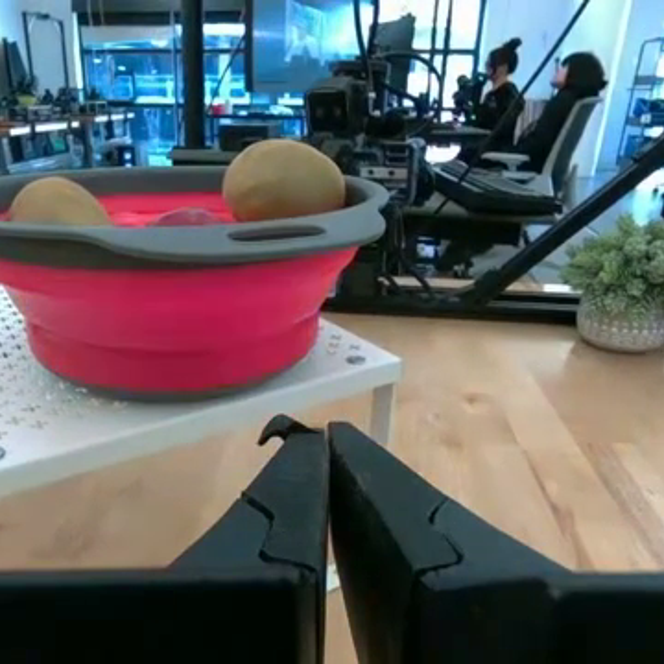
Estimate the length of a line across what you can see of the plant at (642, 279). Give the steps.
Real span ≈ 10.2 cm
Edges: (635, 317), (653, 221)
Span in the image = √((653 − 635)² + (317 − 221)²) = 98 px
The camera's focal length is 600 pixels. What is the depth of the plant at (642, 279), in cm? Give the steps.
Distance from the camera = focal length × real span / span in the image = 600 × 10.2 / 98 = 62.4 cm
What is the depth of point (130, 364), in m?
0.233
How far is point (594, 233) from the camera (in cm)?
69.8
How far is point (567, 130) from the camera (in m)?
3.017
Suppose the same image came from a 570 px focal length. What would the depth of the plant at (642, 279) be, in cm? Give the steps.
Distance from the camera = focal length × real span / span in the image = 570 × 10.2 / 98 = 59.3 cm
